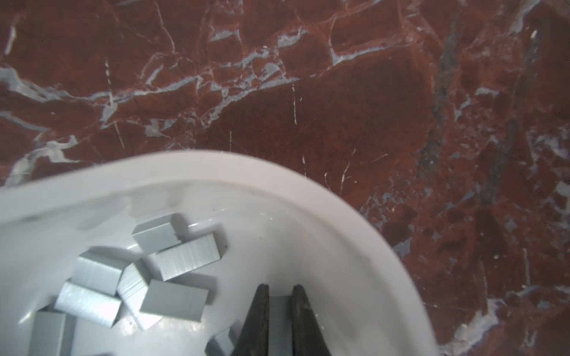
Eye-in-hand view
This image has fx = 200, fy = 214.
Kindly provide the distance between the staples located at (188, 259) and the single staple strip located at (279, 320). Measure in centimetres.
5 centimetres

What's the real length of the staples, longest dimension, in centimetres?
3 centimetres

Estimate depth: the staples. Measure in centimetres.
9 centimetres

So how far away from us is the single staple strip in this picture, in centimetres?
9 centimetres

